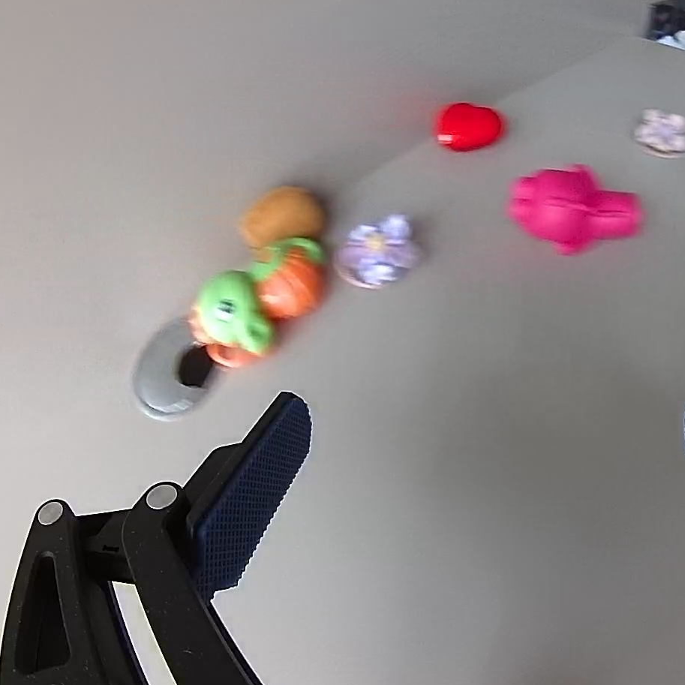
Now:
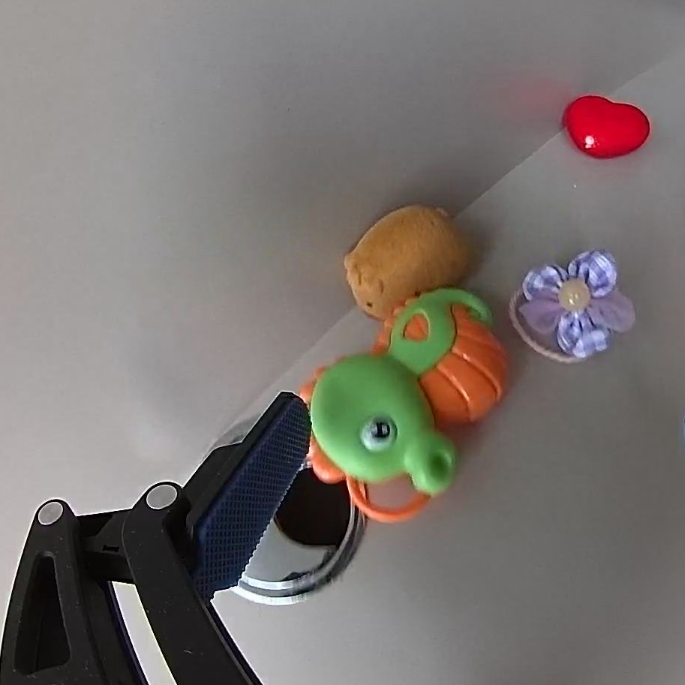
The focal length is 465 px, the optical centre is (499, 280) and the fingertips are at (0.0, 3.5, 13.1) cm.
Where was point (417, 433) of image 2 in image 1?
[246, 313]
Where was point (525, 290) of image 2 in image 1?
[347, 240]
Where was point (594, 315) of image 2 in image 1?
[384, 256]
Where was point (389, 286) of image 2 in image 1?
[263, 236]
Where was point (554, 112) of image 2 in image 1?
[428, 117]
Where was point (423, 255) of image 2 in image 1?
[286, 217]
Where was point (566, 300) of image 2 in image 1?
[369, 246]
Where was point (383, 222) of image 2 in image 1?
[266, 195]
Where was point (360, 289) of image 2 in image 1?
[247, 237]
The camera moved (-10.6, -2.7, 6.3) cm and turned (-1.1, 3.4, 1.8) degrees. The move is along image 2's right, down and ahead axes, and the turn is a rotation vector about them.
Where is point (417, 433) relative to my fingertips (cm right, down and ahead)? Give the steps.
In image 1: (246, 313)
Lens distortion: too large to triangulate
Depth ≈ 12.2 cm
Right of the camera ≈ -2.3 cm
Down from the camera ≈ 4.2 cm
Offset = (right, down, depth) − fingertips = (-2.3, 4.2, 12.2) − (0.0, 3.5, 13.1) = (-2.3, 0.7, -0.9) cm
Would the fingertips close on that exact spot? maybe
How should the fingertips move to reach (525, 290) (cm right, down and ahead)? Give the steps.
In image 1: (347, 240)
Lens distortion: small
With the camera's turn undone = (347, 240) rotated by (1.1, -3.4, -1.8) degrees = (314, 235)
Disparity in x = 314 − 525 = -211 px
Pixels from centre = 314 − 499 = -185 px
Depth = (focal length × move right − pixels from centre × move ahead) ÷ disparity = (465 × (-10.6) − (-185) × 6.3) ÷ (-211) = (-4929 − (-1165.5)) ÷ (-211) = -3763.5 ÷ (-211) = 17.8 cm
Right of the camera = (x − centre x) × depth ÷ focal length = (525 − 499) × 17.8 ÷ 465 = 1.0 cm
Down from the camera = (y − centre y) × depth ÷ focal length = (290 − 280) × 17.8 ÷ 465 = 0.4 cm
Offset = (right, down, depth) − fingertips = (1.0, 0.4, 17.8) − (0.0, 3.5, 13.1) = (1.0, -3.1, 4.7) cm
Would the fingertips close on that exact spot? no
